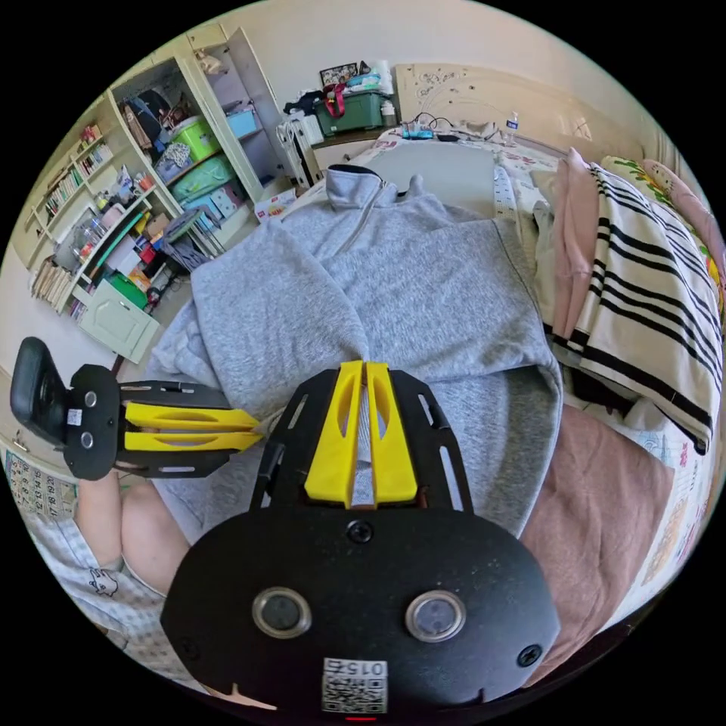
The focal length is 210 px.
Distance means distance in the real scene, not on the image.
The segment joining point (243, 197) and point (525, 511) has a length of 407.5 cm.
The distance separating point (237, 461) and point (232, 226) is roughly 338.2 cm.
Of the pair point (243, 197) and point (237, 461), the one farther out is point (243, 197).
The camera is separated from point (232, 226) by 228.3 cm.
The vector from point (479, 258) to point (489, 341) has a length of 20.2 cm.
